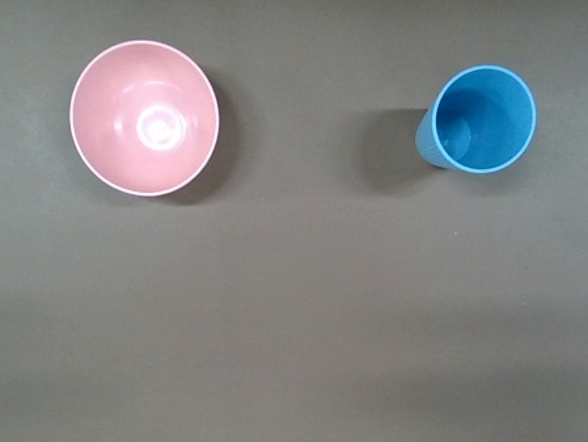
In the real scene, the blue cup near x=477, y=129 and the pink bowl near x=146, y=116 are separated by 32.4 cm, point to point.
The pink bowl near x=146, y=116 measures 13.4 cm across.
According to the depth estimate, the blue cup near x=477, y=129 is 48.5 cm from the camera.
